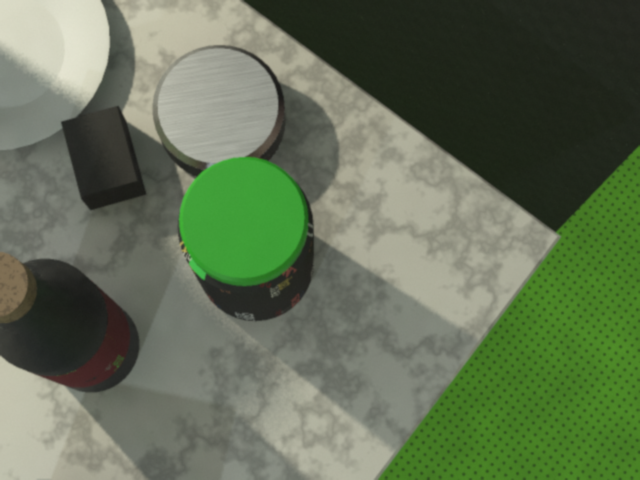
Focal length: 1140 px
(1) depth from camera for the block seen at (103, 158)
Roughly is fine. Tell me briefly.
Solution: Roughly 29 in.
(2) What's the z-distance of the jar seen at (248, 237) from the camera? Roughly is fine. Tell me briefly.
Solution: It's about 24 in away.
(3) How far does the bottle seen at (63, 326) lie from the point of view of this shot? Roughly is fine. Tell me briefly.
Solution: The bottle seen at (63, 326) sits about 22 in away.
